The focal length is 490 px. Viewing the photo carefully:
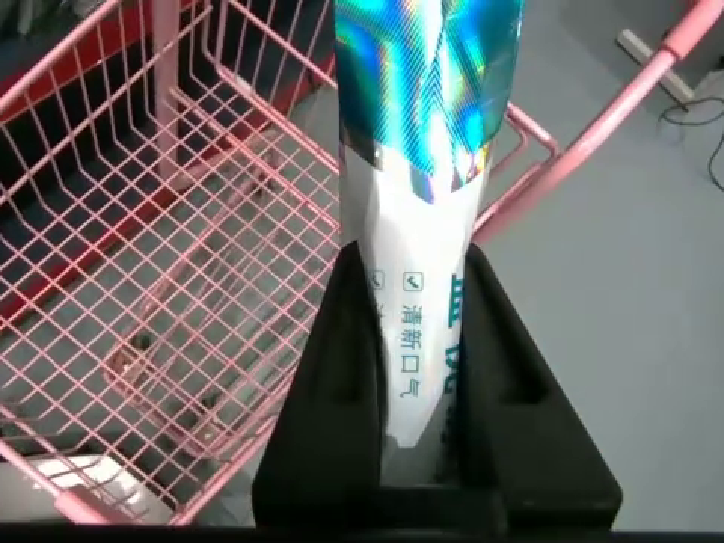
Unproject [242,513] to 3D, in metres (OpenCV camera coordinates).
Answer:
(-0.245, 0.492, 1.008)

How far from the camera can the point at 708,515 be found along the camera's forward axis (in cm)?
128.7

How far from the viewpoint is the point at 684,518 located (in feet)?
4.147

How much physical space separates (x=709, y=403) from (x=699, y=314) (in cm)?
24.7

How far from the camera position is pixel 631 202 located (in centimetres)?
143.3

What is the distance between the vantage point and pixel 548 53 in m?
1.503

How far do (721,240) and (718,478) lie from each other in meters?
0.687

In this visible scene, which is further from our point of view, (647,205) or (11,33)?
(647,205)

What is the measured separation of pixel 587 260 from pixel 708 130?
27.26 inches

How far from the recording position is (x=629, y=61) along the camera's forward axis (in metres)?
1.587

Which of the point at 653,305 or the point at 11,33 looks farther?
the point at 653,305

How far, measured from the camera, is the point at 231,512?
3.279 feet

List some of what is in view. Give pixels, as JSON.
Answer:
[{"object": "wire basket", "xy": [82, 287]}, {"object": "toothpaste box", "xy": [424, 136]}]

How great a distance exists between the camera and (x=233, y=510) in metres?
1.001

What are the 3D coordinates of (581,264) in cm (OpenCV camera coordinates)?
(59.0, -1.8, 133.9)

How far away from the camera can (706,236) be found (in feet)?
4.882

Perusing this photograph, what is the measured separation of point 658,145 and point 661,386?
0.725 metres

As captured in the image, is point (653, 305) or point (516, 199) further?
point (653, 305)
